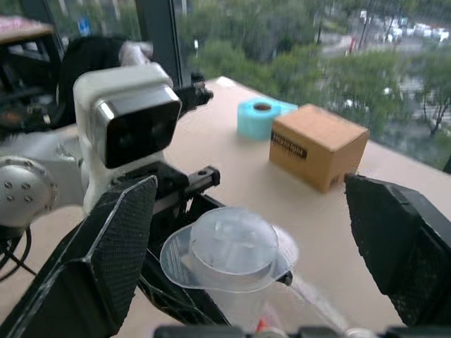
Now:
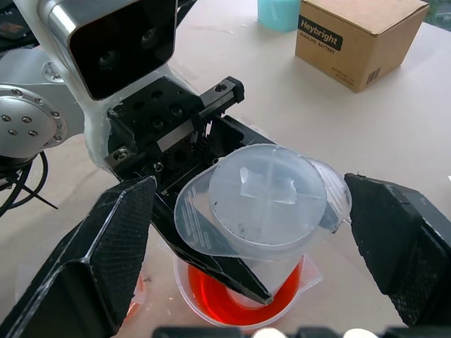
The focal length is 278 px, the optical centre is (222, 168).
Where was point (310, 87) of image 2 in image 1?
[282, 188]
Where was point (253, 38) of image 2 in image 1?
[234, 144]
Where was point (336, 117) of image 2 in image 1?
[305, 215]
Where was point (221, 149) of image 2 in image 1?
hidden
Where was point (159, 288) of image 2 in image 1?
out of view
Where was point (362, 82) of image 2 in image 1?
[325, 186]
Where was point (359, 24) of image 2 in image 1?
[318, 141]
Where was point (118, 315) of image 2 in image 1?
on the gripper
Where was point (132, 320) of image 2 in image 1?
out of view
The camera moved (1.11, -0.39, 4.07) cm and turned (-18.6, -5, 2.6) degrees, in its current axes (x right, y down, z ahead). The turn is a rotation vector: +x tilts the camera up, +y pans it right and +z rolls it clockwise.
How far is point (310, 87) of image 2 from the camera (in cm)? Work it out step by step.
Same point in image 1: (282, 188)
Lens distortion: small
Corrected for the turn = (282, 188) rotated by (18.6, 5, -2.6) degrees = (309, 92)
Shift in y = 92 − 87 = 5 px, too small to triangulate
Depth ≈ 40.7 cm
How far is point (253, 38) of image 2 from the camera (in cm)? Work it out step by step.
Same point in image 1: (234, 144)
Lens distortion: small
Corrected for the turn = (234, 144) rotated by (18.6, 5, -2.6) degrees = (257, 45)
Shift in y = 45 − 38 = 7 px, too small to triangulate
Depth ≈ 49.0 cm
